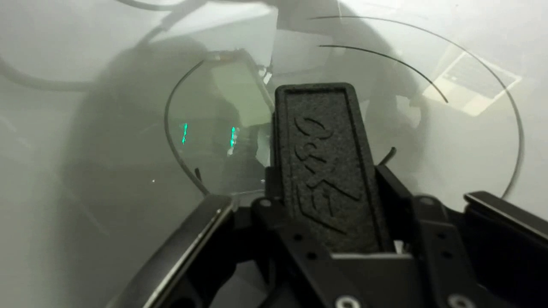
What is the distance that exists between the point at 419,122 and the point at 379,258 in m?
0.180

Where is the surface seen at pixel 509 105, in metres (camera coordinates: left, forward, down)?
(-0.192, 0.255, -0.040)

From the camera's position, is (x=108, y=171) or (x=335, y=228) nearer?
(x=335, y=228)

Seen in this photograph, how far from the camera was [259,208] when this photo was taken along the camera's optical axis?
0.119m

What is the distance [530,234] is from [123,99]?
262mm

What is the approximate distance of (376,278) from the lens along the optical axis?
8.7 centimetres

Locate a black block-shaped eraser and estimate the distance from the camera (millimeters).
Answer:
(320,158), 158 millimeters

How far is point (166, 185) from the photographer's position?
207 mm

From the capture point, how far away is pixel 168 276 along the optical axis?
84mm

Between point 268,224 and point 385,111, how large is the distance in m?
0.182

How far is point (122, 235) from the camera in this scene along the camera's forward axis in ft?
0.617

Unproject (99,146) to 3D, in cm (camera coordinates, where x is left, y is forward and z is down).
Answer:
(12.5, 22.5, -0.5)

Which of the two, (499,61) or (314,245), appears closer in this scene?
(314,245)

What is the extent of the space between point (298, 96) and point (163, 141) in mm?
107

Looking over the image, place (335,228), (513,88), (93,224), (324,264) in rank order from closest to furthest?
(324,264)
(335,228)
(93,224)
(513,88)

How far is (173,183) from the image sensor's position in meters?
0.208

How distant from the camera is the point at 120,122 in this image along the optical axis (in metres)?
0.238

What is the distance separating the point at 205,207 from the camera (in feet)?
0.383
